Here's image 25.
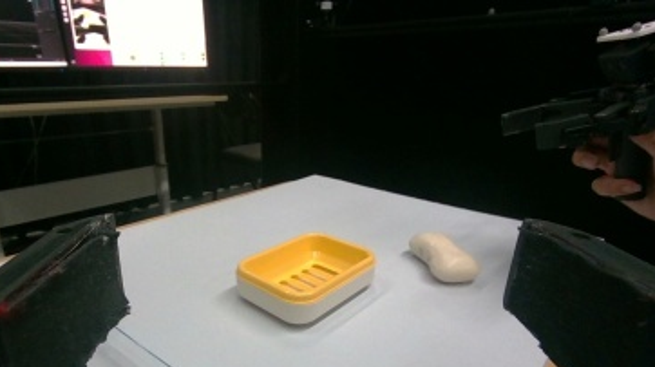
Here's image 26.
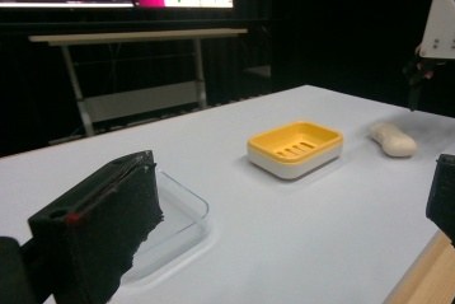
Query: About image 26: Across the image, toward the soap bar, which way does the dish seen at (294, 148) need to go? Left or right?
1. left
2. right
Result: 2
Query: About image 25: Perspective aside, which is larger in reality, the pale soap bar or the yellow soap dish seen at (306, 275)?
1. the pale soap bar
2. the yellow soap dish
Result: 2
